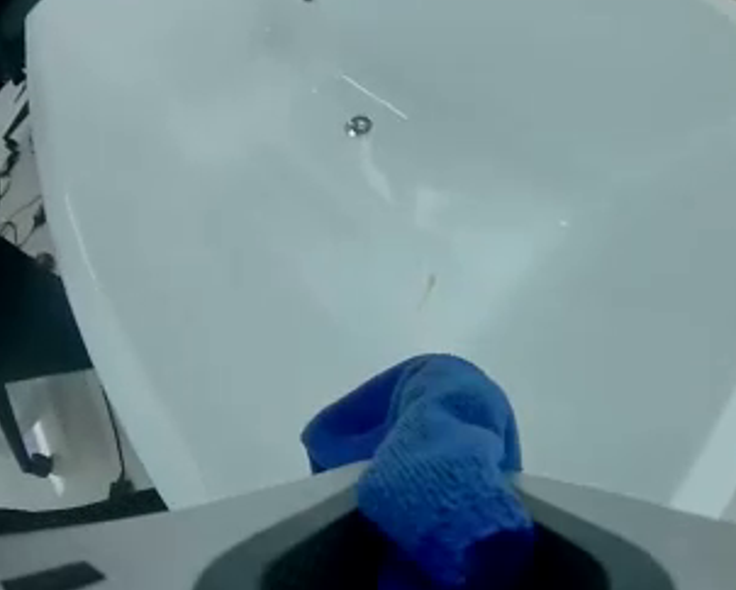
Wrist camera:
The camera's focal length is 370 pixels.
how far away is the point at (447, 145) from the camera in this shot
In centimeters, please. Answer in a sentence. The depth of the point at (447, 145) is 70.0 centimeters.
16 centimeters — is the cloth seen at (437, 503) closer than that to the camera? Yes.
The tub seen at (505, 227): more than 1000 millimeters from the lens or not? No.
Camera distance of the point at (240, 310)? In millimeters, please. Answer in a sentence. The camera sees the point at (240, 310) at a depth of 709 millimeters.
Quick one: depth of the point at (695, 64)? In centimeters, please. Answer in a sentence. In camera coordinates, the point at (695, 64) has a depth of 28.0 centimeters.
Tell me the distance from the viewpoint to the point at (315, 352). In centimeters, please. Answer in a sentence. The estimated depth of the point at (315, 352) from the camera is 64.9 centimeters.
